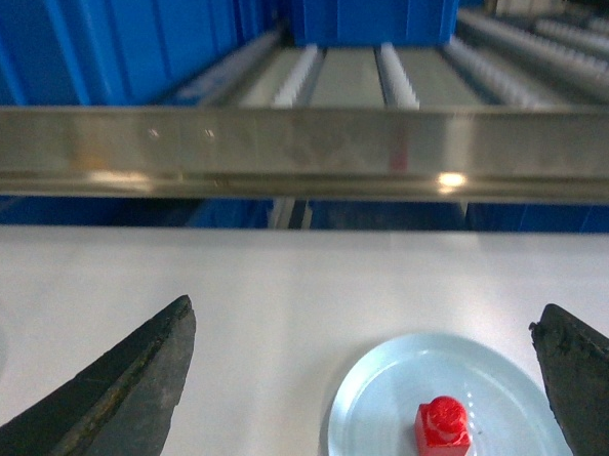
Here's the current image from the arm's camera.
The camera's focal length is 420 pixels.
required end effector move to reach the red block at (x=443, y=425) = right by 2.8 inches, down by 7.9 inches, forward by 4.1 inches
gap fingertips the pale blue plate at (x=373, y=415) = 10.8 inches
